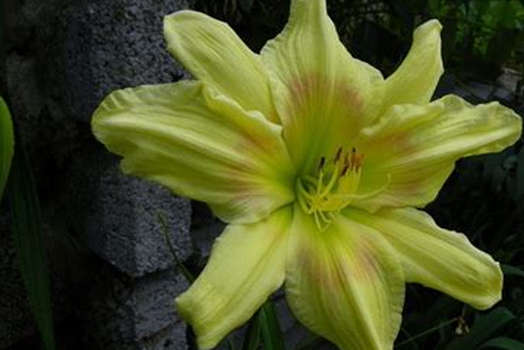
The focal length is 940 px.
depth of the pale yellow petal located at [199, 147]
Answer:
34 centimeters
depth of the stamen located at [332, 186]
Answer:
38 centimeters
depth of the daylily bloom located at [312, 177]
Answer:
39 centimeters
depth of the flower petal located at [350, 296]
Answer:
36 centimeters
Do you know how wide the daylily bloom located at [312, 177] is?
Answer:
16 centimeters
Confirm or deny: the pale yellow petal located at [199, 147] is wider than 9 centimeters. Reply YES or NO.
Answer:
NO
